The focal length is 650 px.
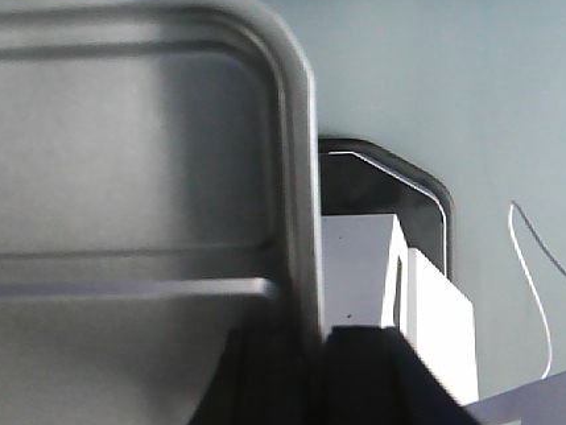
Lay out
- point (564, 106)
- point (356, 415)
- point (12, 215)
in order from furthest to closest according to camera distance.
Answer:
point (564, 106) > point (12, 215) > point (356, 415)

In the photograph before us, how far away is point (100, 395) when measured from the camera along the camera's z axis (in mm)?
133

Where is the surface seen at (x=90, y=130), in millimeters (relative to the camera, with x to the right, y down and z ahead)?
(-34, -15, 117)

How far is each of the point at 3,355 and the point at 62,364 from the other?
0.013m

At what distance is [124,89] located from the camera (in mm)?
115

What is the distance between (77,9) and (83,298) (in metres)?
0.055

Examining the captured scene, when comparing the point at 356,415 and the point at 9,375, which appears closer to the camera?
the point at 356,415

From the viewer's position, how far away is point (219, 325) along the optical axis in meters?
0.126

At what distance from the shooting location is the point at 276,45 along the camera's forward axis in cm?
11.5

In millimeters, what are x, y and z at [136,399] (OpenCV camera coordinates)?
(-29, 37, 133)

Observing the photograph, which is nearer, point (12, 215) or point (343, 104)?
point (12, 215)

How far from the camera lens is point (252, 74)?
0.378 feet

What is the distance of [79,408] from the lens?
0.442 feet

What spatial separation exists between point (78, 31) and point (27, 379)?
7.0cm

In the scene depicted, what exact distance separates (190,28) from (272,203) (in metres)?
0.035

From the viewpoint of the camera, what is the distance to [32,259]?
0.415 ft

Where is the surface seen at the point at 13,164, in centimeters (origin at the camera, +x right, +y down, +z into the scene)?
(-4.8, -0.9, 12.0)

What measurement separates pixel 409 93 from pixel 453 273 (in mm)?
425

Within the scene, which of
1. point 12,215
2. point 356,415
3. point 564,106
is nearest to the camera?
point 356,415

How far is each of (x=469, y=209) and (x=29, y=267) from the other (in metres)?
0.910

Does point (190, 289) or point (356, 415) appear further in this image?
point (190, 289)

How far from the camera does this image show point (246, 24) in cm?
11.4

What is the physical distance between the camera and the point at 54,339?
133mm
